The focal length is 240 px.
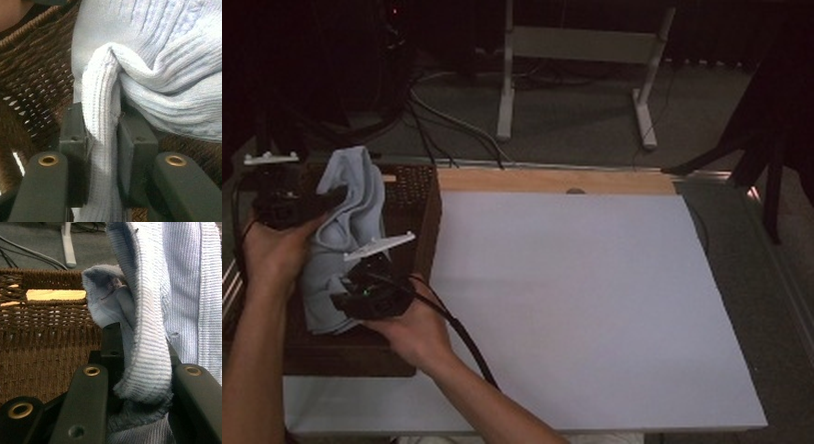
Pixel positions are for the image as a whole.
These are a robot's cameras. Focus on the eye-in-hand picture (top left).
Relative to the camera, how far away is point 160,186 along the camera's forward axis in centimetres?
6.8

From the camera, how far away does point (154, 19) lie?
9.3cm

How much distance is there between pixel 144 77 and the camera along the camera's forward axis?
0.304ft

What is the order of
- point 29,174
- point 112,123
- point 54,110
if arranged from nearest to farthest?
point 29,174 → point 112,123 → point 54,110

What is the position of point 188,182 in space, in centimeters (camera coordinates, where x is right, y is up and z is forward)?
(1.9, -1.8, 6.4)

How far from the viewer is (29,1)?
10.3 cm

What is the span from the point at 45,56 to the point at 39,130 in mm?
93

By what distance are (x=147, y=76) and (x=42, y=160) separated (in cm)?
4.9

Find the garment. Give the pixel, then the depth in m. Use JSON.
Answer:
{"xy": [100, 144], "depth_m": 0.086}

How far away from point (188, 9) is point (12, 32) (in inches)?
7.05

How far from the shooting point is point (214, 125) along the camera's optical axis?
96 mm

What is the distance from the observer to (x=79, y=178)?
7.8 cm

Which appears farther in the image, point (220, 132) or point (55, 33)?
point (55, 33)

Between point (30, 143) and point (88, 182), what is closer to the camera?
point (88, 182)

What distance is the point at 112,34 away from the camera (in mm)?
98

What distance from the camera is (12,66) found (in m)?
0.233

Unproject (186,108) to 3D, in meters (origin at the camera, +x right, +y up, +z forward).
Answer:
(0.027, 0.001, 0.093)

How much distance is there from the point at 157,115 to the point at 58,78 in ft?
0.660
